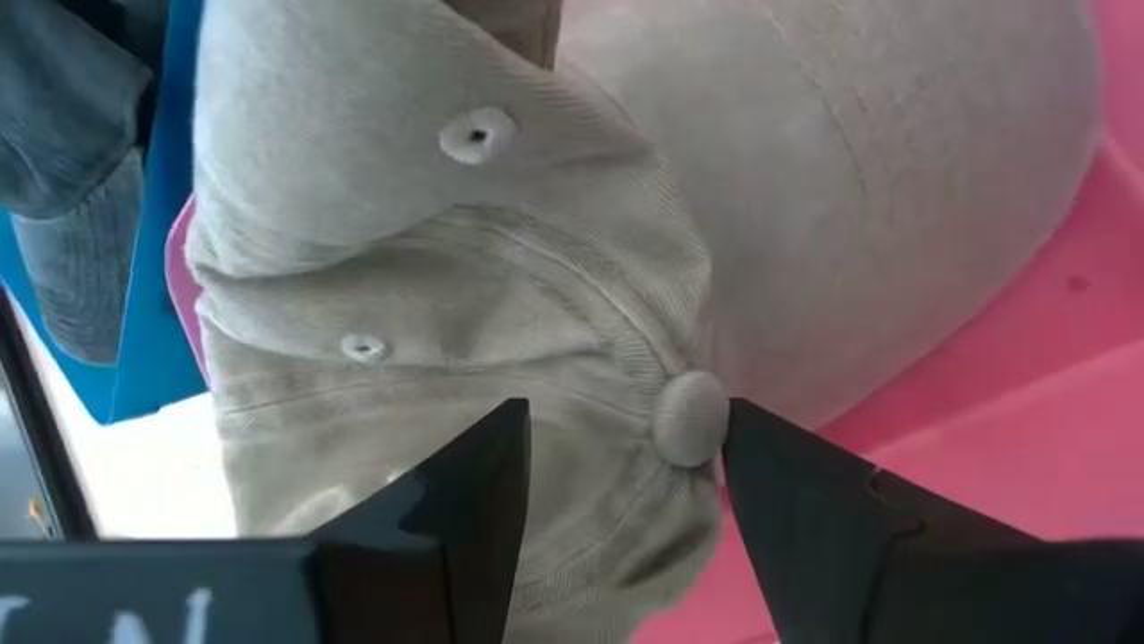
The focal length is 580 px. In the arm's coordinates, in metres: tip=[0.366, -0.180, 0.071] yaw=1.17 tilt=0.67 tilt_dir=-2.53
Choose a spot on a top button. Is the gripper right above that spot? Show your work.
Top button: pixel (689, 415)
Going straight down, the gripper lands at: (630, 428)
Gap right in the picture ≈ 0.014 m
Gap up in the picture ≈ 0.004 m
Picture right, in the arm's axes = (cos(yaw), sin(yaw)) = (cos(1.17), sin(1.17)) = (0.390, 0.921)
Picture up, in the arm's axes = (-sin(yaw), cos(yaw)) = (-0.921, 0.390)
Move = gap right × picture right + gap up × picture up = 0.014 × (0.390, 0.921) + 0.004 × (-0.921, 0.390) = (0.002, 0.014) m
Target = tip + move = (0.366, -0.180) + (0.002, 0.014) = (0.368, -0.166) m
Length of the move = √(0.002² + 0.014²) = 0.014 m
Lined up (within 0.02 m)? 0.014 < 0.02, so yes
